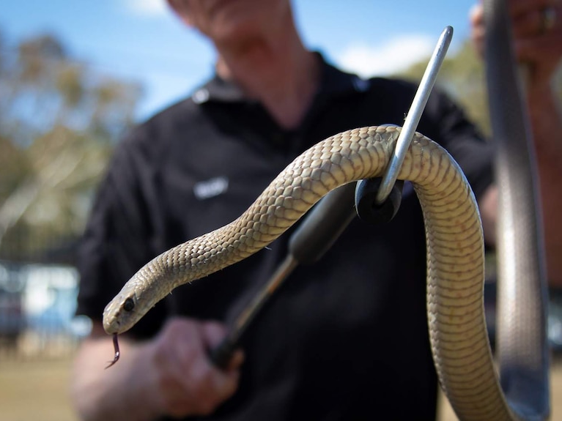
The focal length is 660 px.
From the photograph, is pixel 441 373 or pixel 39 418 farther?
pixel 39 418

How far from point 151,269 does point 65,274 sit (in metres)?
13.7

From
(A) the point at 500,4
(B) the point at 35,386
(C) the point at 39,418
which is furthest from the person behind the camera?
(B) the point at 35,386

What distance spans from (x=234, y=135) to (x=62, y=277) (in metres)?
12.6

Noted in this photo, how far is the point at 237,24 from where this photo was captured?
2046 mm

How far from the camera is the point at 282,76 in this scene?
2.22 metres

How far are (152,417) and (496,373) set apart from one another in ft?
4.25

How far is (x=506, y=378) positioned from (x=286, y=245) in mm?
826

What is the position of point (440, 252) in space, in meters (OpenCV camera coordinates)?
(0.22, 0.06, 0.91)

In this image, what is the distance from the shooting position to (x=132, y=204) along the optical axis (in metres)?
2.08

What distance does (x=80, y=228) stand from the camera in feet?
96.9

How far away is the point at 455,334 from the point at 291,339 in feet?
3.31

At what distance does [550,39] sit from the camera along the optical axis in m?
1.88

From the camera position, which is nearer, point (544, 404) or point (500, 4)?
point (544, 404)

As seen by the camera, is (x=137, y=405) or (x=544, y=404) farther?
(x=137, y=405)

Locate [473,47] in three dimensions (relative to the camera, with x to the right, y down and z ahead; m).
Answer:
(0.62, -0.53, 2.12)

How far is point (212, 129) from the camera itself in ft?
7.10

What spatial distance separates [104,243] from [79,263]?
13 centimetres

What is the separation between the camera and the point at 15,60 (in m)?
27.0

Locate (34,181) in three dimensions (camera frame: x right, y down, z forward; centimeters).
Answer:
(-1108, -128, 2948)

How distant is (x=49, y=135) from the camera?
92.1 feet

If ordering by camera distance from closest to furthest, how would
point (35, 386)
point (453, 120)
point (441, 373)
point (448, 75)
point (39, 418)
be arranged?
point (441, 373) → point (453, 120) → point (39, 418) → point (35, 386) → point (448, 75)

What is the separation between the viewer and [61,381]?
930 centimetres
